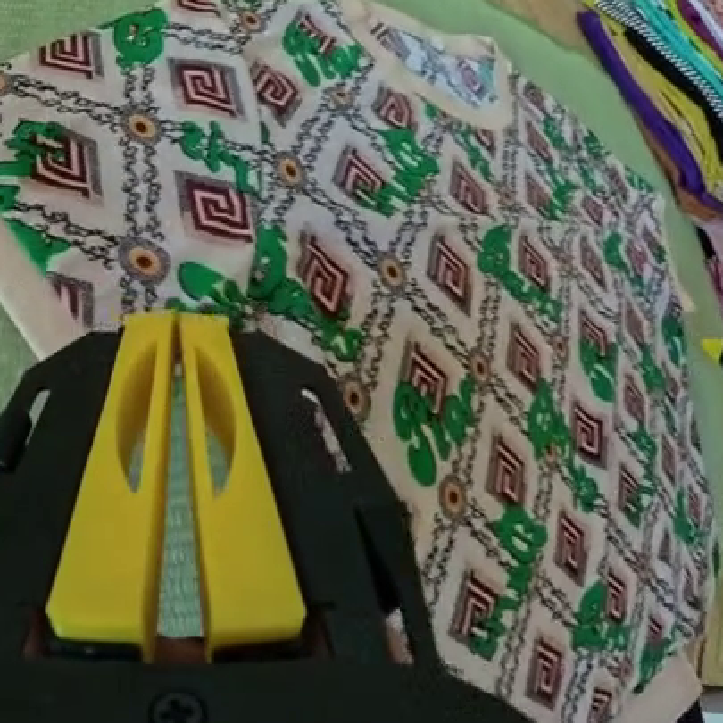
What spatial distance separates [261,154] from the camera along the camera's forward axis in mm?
346

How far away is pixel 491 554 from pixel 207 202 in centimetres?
33.2

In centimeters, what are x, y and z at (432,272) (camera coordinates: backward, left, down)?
(-42.8, -6.2, -7.3)

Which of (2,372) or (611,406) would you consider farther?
(611,406)

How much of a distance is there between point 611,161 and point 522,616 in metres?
0.689

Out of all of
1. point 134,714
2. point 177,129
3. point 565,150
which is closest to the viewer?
point 134,714

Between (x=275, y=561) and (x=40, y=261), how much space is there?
247 millimetres

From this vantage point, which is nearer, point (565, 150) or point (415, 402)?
point (415, 402)

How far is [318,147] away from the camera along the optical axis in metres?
0.385

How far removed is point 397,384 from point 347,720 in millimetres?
319

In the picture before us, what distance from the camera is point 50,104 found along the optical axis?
0.258m

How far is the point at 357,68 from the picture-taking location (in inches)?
17.61

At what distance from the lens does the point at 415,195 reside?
0.441 metres

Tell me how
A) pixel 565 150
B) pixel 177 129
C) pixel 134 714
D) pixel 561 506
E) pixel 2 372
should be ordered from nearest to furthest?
pixel 134 714 < pixel 2 372 < pixel 177 129 < pixel 561 506 < pixel 565 150

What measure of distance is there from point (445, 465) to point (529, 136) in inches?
17.95

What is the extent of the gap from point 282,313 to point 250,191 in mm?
91

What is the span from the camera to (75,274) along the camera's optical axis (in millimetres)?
246

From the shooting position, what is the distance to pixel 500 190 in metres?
0.531

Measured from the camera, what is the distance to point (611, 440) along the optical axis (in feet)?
1.763

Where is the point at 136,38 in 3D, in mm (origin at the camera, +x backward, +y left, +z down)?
(-310, 155, -253)

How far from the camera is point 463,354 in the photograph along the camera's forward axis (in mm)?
422

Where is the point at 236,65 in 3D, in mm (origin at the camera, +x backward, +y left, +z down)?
(-356, 86, -240)

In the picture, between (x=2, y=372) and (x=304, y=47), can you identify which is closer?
(x=2, y=372)
